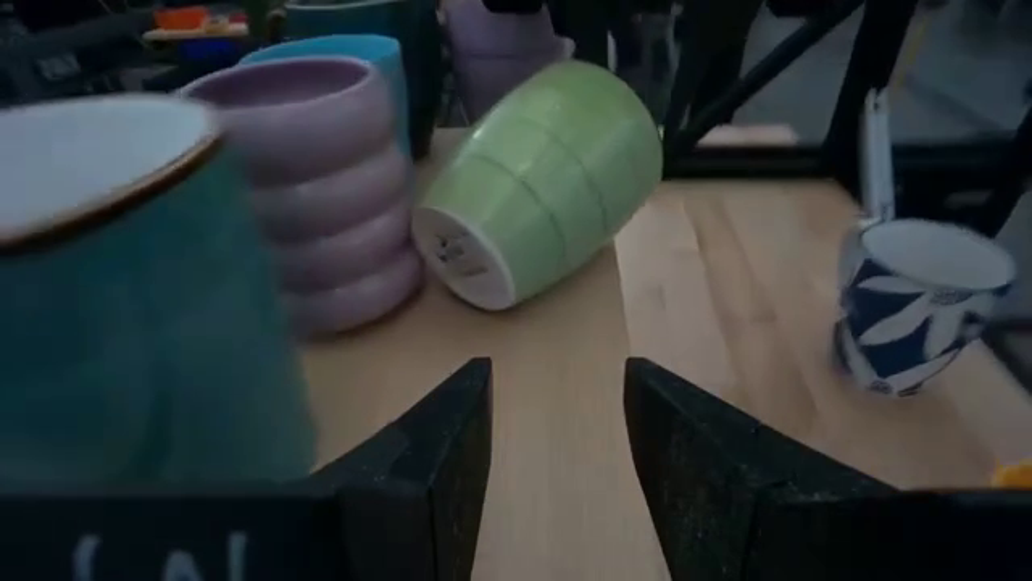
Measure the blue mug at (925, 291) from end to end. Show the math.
Actual size ≈ 12.3 cm
Endpoints: (916, 393), (932, 221)
Size in the image = √((932 − 916)² + (393 − 221)²) = 173 px
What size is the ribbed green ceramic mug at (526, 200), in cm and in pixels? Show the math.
Actual size ≈ 12.3 cm
Endpoints: (448, 286), (629, 89)
Size in the image = √((629 − 448)² + (286 − 89)²) = 268 px
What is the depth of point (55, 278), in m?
0.10
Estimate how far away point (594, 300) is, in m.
0.25
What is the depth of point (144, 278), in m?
0.11
